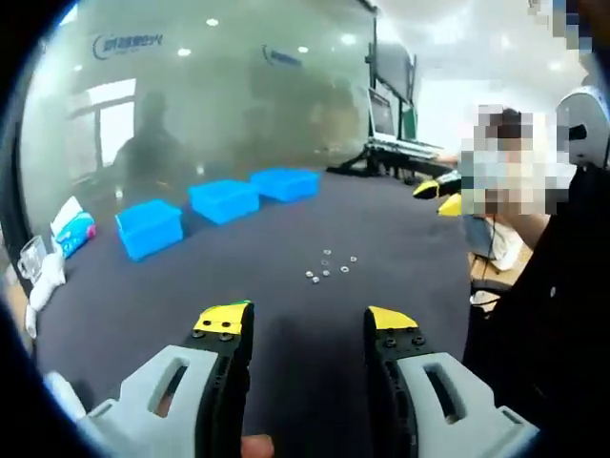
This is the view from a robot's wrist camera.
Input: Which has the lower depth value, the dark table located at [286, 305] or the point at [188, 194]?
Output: dark table located at [286, 305]
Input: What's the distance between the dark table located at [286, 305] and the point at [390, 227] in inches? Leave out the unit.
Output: 9.8
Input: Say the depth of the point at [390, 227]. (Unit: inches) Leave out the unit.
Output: 14.0
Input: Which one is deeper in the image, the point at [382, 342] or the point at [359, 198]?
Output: point at [359, 198]
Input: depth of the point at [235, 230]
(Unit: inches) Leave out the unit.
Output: 13.4
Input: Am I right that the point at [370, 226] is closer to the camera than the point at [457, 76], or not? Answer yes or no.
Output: yes
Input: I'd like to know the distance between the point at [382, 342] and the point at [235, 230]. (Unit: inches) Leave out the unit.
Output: 12.6
